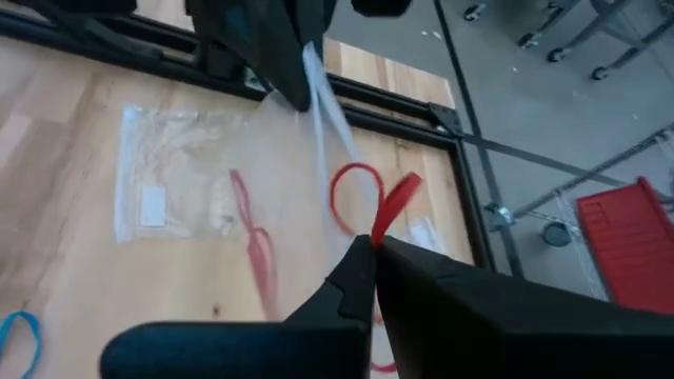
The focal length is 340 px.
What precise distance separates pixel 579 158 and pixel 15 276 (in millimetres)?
2739

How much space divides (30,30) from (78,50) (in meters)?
0.043

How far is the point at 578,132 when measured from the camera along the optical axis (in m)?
2.445

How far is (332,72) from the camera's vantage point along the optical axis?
53.8cm

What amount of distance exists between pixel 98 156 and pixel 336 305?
1.218 ft

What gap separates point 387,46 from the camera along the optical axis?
2.043 m

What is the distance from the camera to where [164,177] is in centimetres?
35.5

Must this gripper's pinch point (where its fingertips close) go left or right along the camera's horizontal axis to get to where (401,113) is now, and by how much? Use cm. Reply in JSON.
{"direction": "right", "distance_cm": 9.1}

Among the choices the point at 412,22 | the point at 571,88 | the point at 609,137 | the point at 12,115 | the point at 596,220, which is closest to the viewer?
the point at 12,115

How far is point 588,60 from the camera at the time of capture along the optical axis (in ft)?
10.483

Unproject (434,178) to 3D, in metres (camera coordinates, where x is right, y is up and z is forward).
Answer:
(0.145, 0.020, 0.514)

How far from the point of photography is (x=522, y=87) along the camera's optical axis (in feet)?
8.084

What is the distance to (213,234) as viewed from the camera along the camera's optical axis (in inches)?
13.60

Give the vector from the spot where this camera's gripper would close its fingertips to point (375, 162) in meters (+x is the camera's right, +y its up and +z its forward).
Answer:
(0.042, 0.060, 0.374)

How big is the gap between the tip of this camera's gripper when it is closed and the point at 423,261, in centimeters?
3.2

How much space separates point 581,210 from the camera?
3.910ft

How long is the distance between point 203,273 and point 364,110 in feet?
1.030

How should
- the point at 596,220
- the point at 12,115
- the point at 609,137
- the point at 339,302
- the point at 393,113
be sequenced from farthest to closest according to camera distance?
1. the point at 609,137
2. the point at 596,220
3. the point at 393,113
4. the point at 12,115
5. the point at 339,302

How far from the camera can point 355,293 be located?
6.7cm

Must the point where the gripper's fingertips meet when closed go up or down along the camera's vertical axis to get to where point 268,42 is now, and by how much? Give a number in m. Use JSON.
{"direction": "up", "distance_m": 0.077}

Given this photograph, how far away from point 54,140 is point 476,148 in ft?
6.069

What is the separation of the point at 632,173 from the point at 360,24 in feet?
6.270

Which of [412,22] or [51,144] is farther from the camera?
[412,22]

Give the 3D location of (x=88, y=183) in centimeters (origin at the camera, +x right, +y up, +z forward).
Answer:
(-23.8, 0.8, 32.3)

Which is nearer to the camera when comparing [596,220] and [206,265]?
[206,265]

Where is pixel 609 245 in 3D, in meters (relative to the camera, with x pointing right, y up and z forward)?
(0.877, -0.174, 1.093)

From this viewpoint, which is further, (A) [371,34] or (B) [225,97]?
(A) [371,34]
